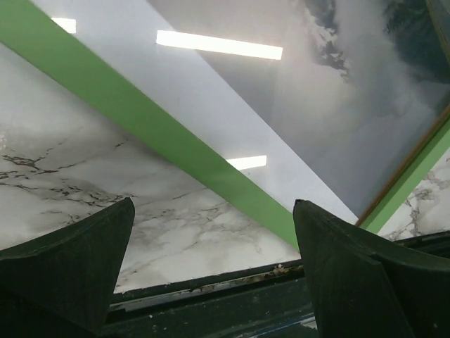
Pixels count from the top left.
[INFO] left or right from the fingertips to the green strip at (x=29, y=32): left
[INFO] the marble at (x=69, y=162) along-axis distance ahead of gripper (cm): 2
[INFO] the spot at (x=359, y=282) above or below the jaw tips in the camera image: below
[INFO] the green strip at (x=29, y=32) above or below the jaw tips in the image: above
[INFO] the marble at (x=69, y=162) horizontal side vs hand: left
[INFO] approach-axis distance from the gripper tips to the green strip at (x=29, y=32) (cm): 5
